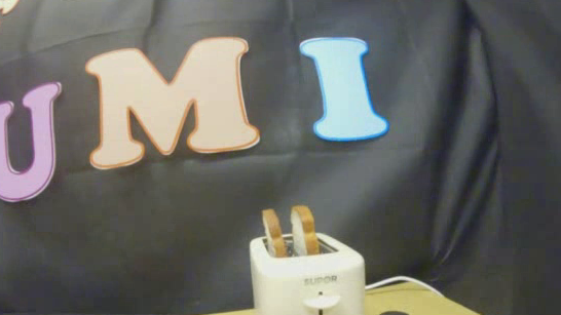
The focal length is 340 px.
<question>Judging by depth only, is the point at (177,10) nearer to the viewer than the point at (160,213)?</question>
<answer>No.</answer>
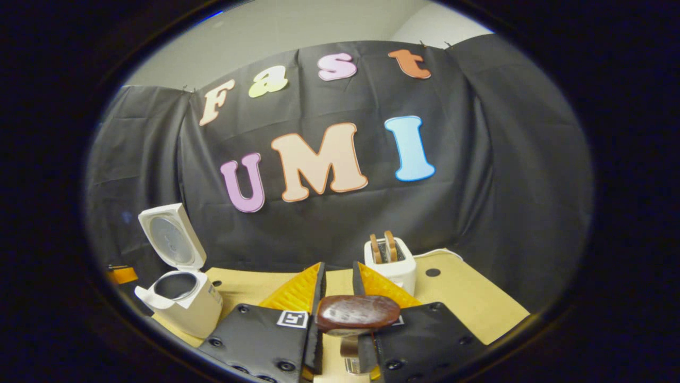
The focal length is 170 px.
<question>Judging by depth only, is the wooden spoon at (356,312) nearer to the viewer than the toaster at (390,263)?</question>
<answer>Yes.</answer>
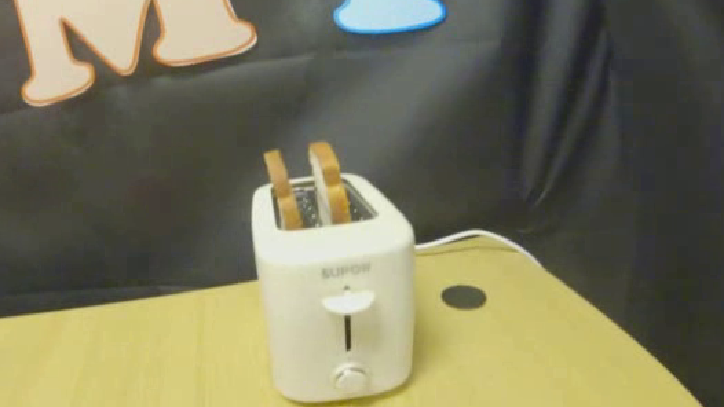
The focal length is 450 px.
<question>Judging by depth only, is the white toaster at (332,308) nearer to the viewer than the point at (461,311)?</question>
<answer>Yes.</answer>
